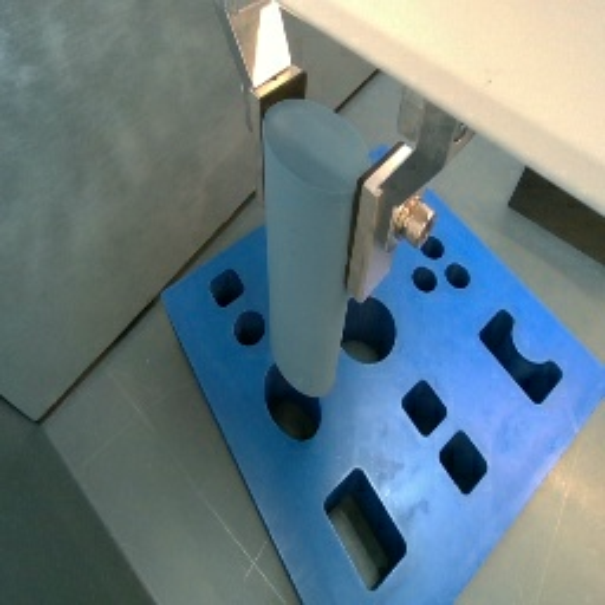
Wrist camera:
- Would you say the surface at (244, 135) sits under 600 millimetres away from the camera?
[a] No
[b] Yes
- [b]
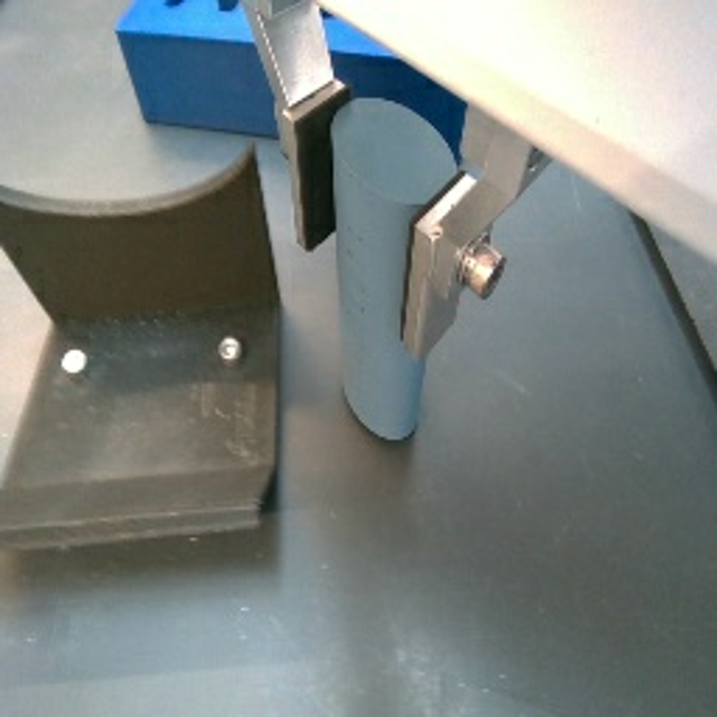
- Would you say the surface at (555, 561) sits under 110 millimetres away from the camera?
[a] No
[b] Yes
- [a]
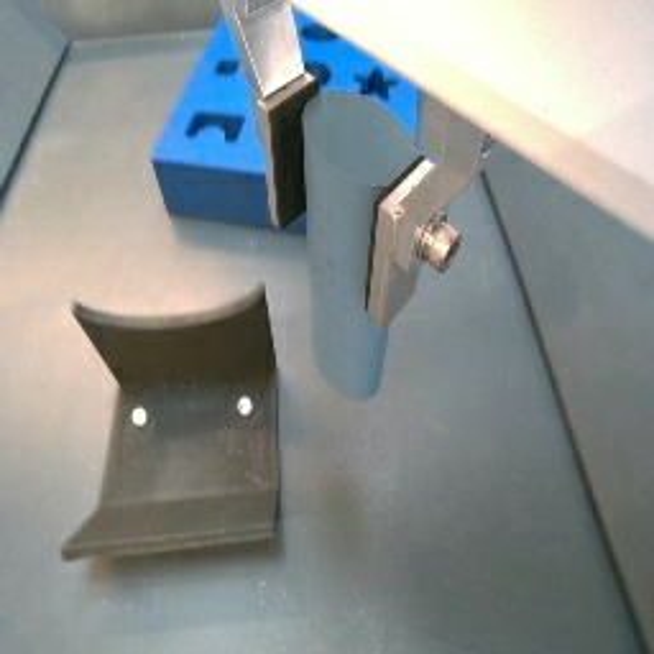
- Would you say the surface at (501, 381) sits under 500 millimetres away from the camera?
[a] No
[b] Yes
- [b]
